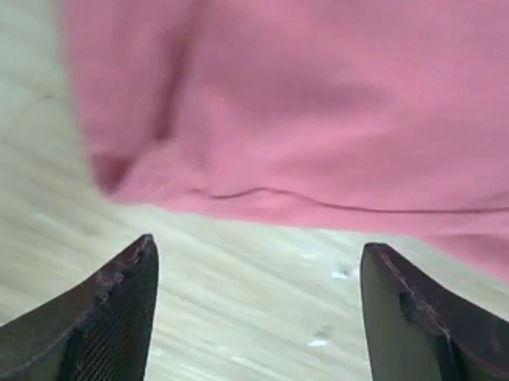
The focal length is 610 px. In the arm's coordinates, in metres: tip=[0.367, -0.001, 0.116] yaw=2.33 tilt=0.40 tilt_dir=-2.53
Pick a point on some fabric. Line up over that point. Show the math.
Fabric: at (466, 31)
Where the gripper would land: (250, 106)
Error right in the image ≈ 0.083 m
Error up in the image ≈ 0.030 m
Image right, in the arm's axes = (cos(yaw), sin(yaw)) = (cos(2.33), sin(2.33)) = (-0.688, 0.725)
Image up, in the arm's axes = (-sin(yaw), cos(yaw)) = (-0.725, -0.688)
Move = error right * image right + error up * image up = 0.083 * (-0.688, 0.725) + 0.030 * (-0.725, -0.688) = (-0.079, 0.040) m
New position = tip + move = (0.367, -0.001) + (-0.079, 0.040) = (0.288, 0.039) m
Length of the move = sqrt((-0.079)^2 + 0.040^2) = 0.089 m
Lined up to begin with (within 0.02 m)? 0.089 >= 0.02, so no
